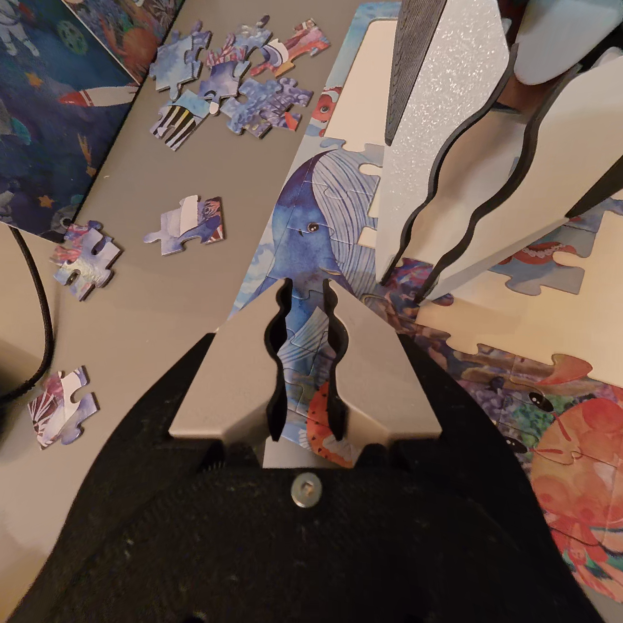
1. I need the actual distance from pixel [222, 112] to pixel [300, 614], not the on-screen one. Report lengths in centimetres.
approx 26.6 cm
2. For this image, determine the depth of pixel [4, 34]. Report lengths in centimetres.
I'd estimate 15.7 cm.
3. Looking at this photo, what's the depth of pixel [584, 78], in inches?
Roughly 2.9 in from the viewpoint.
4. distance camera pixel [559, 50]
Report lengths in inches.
About 3.4 in.
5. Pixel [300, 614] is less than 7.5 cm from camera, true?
yes
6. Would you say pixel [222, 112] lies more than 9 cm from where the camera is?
yes
